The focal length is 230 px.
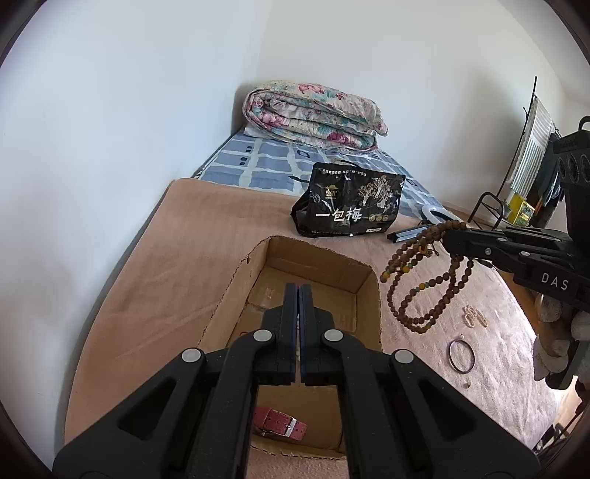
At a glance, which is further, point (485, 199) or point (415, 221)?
point (485, 199)

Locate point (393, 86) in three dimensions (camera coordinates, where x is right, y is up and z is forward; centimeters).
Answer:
(70.1, 105.1, 128.1)

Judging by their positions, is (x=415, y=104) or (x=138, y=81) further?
(x=415, y=104)

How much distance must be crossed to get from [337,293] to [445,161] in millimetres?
1939

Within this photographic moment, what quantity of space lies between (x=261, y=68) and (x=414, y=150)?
131.7 cm

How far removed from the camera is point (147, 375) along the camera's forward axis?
0.174 meters

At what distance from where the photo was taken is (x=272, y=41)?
3.575ft

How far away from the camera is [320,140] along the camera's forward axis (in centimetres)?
108.1

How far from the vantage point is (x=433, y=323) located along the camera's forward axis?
16.6 centimetres

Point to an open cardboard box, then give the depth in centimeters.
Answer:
(370, 294), 29.3 centimeters

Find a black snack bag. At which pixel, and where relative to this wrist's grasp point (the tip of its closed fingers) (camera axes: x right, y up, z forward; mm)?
(350,206), offset (110, 87, 321)

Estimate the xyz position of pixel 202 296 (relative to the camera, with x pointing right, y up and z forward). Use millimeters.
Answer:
(-128, -88, 285)

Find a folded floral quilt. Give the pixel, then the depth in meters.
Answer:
(313, 114), 1.006 meters

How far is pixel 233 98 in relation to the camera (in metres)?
0.880

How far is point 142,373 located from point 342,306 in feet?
0.937

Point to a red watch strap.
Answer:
(282, 427)

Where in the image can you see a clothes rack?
(527, 154)

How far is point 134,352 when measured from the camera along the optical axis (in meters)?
0.188

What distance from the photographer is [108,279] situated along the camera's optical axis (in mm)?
257

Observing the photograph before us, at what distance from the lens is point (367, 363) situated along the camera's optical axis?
61 mm

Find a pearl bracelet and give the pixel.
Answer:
(474, 316)

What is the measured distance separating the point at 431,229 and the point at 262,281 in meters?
0.243

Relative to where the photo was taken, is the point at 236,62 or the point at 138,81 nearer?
the point at 138,81
